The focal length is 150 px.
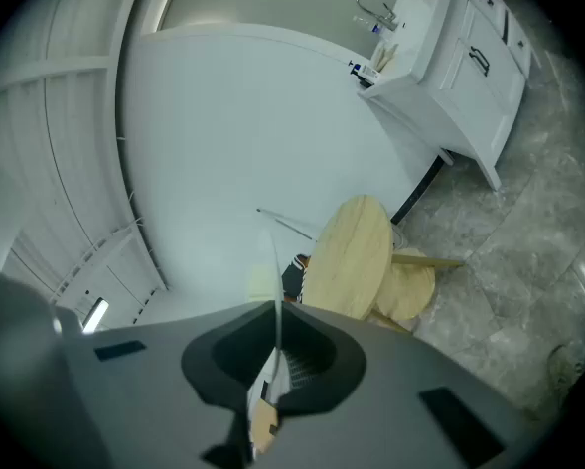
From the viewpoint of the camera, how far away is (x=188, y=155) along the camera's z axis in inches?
35.94

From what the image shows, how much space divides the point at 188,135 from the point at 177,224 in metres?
0.984

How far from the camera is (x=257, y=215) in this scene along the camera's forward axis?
3.988 feet

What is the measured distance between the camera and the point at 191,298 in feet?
8.316

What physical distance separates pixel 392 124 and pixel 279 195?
887 millimetres

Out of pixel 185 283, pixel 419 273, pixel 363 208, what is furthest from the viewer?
pixel 185 283

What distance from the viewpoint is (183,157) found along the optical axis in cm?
92.1

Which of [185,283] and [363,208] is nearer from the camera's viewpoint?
[363,208]

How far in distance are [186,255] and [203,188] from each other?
1167 millimetres

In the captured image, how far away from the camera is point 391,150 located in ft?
2.586

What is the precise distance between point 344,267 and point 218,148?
1.064m

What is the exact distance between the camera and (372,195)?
1.004 m

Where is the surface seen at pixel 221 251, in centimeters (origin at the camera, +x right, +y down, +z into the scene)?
(-79.1, 20.0, 157.9)

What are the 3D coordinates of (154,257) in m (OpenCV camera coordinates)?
(-2.318, 0.417, 1.949)

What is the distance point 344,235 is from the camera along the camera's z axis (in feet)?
1.948

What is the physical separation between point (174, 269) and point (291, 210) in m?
2.294

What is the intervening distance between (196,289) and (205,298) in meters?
0.347

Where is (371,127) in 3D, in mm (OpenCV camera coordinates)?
(481, -628, 723)

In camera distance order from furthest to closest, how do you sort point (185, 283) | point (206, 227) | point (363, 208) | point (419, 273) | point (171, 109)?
point (185, 283)
point (206, 227)
point (171, 109)
point (419, 273)
point (363, 208)

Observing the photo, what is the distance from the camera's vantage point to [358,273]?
41.6cm

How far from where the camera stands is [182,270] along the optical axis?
2.021 meters

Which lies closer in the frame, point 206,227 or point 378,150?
point 378,150

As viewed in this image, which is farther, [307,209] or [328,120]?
[307,209]
